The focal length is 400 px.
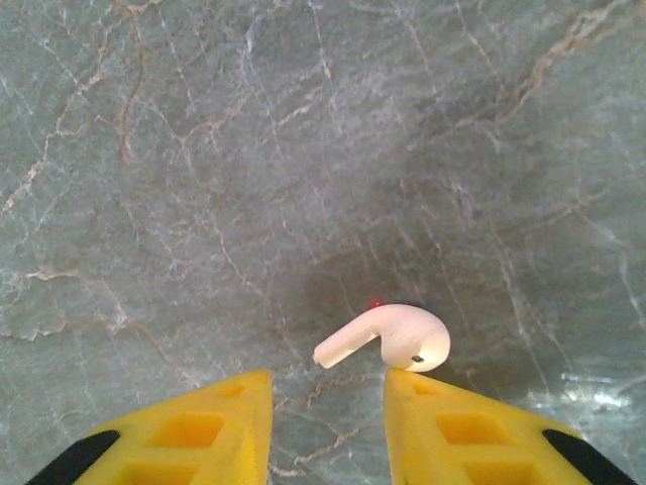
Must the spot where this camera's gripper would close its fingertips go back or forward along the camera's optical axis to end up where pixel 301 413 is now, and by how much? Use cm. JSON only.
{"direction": "forward", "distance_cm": 1.8}

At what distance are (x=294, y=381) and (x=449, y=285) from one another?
0.051 meters

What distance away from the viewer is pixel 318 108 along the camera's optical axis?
3.51 inches

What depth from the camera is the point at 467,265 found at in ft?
0.286

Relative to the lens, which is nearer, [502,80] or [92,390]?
[502,80]

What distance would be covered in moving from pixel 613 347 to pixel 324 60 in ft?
0.284

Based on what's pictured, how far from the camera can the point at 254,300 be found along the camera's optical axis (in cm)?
10.7

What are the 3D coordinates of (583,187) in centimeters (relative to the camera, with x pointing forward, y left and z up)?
(7.6, -5.0, 1.0)

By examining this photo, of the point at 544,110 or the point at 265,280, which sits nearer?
the point at 544,110

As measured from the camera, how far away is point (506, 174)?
80mm

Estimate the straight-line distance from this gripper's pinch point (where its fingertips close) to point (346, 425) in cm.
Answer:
2.2

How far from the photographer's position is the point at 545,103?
75mm

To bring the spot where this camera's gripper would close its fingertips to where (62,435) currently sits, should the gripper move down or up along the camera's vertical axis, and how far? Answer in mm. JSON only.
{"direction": "down", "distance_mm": 41}

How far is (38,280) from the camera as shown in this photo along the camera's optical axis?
0.134m

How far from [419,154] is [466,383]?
5.5cm

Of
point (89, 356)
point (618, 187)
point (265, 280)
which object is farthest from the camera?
point (89, 356)

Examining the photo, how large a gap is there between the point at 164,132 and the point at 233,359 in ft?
0.216

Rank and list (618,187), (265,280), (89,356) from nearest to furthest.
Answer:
(618,187), (265,280), (89,356)

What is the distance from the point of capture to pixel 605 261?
0.257ft

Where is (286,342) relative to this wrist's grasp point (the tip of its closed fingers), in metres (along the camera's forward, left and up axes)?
(0.014, 0.012, 0.007)

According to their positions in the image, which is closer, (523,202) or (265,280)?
(523,202)

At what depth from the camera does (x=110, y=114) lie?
10.7 cm

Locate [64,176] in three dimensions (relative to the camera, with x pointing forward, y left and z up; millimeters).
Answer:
(118, 80, 19)

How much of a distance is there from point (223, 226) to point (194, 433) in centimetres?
5.1

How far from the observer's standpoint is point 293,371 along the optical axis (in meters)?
0.109

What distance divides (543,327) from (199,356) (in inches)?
3.67

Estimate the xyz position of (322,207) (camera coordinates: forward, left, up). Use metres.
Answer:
(0.095, 0.001, 0.008)
